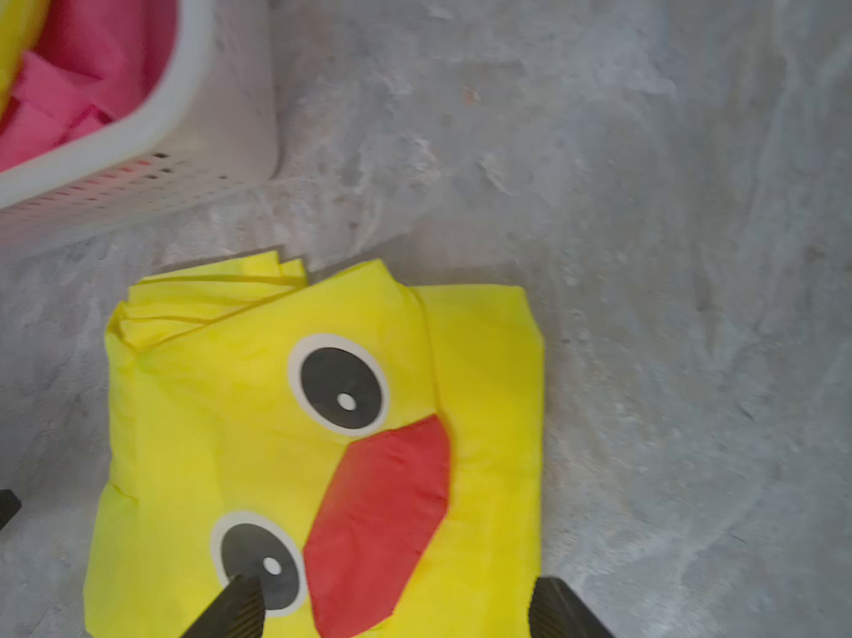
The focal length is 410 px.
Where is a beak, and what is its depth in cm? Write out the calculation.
Pixel: (385, 499)
Edges: (320, 635), (427, 417)
Size in the image = sqrt((427 - 320)**2 + (635 - 417)**2) = 243 px
Actual size ~ 12.3 cm
Depth = focal length * actual size / size in the image = 410 * 12.3 / 243 = 20.8 cm
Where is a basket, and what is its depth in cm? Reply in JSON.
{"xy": [193, 145], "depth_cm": 17.1}
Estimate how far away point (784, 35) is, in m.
0.180
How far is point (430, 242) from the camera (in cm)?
22.3
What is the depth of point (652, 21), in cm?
19.5
